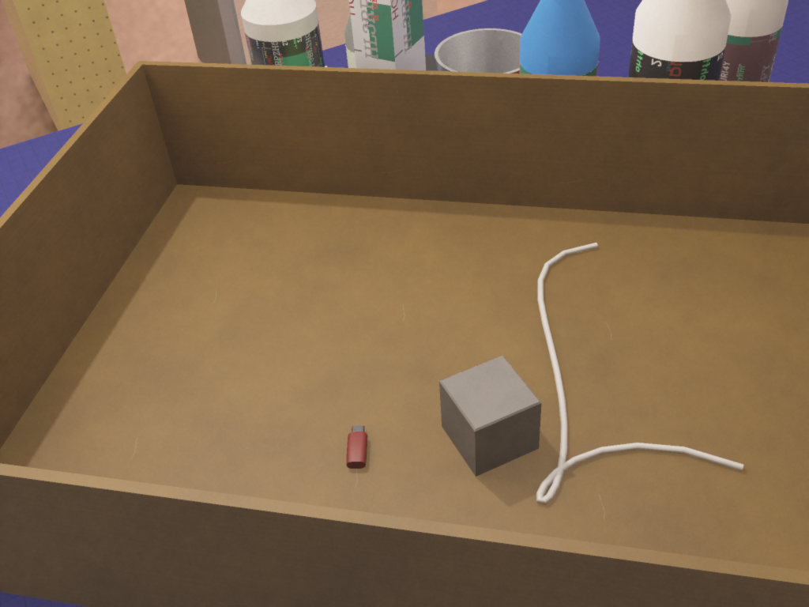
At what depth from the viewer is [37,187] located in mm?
583

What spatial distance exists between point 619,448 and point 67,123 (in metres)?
1.811

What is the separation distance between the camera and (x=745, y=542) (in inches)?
18.98

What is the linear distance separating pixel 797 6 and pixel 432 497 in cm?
76.2

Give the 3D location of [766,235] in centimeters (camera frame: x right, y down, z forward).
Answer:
(28.1, -5.2, 67.6)

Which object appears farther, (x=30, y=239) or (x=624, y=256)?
(x=624, y=256)

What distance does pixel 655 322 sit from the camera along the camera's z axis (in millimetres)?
613

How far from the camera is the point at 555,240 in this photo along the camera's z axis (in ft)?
2.259

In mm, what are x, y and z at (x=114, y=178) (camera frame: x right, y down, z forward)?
(-226, -97, 678)

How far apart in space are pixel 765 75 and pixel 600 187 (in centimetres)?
16.7

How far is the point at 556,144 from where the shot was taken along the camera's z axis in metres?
0.679

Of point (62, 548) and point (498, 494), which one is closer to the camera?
point (62, 548)

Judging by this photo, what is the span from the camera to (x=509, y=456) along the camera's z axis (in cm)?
52.9

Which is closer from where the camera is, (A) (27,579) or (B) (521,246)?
(A) (27,579)

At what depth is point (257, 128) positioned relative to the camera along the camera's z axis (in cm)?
72.5

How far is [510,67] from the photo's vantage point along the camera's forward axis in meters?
0.790

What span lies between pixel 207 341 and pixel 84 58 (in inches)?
60.88
